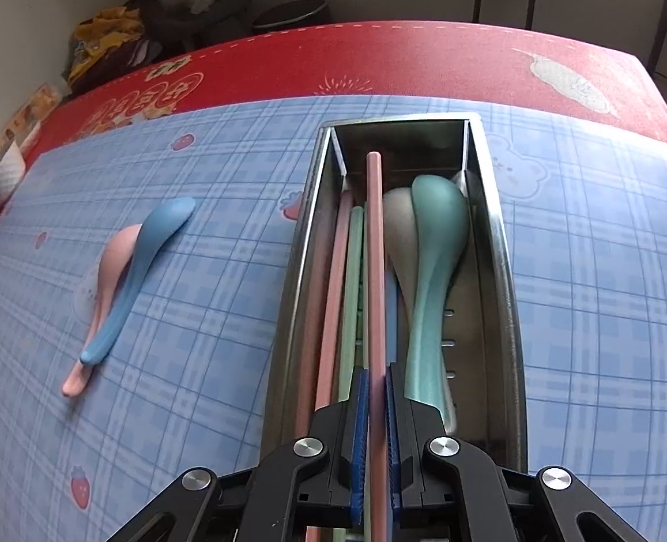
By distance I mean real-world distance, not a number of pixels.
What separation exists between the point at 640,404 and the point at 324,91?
33.6 centimetres

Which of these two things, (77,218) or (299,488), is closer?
(299,488)

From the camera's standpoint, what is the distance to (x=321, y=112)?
11.15 inches

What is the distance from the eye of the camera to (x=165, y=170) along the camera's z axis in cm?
29.8

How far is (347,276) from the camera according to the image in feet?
0.611

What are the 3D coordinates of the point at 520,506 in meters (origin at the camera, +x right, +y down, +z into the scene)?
(0.037, 0.049, 0.054)

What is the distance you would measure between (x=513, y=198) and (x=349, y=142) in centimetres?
10.7

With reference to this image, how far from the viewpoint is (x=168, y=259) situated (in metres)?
0.236

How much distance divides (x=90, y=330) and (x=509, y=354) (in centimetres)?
26.4

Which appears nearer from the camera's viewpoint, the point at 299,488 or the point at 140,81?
the point at 299,488

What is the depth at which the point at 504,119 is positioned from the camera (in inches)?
9.25

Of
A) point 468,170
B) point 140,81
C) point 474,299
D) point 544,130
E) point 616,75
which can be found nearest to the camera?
point 474,299

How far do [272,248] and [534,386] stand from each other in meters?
0.164

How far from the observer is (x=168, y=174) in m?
0.292

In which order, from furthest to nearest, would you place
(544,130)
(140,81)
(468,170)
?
(140,81), (544,130), (468,170)

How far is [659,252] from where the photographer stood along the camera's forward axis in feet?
0.494

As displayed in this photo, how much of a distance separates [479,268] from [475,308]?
0.067 ft

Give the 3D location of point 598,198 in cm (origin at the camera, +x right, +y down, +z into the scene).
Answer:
(16.9, -5.1, 18.1)

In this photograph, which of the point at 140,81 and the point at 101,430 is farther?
the point at 140,81

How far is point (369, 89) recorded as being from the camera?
0.290m

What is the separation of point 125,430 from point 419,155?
0.820 feet

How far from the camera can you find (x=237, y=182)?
0.258m

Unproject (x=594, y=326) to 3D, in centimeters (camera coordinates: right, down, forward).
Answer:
(13.1, 2.7, 14.4)
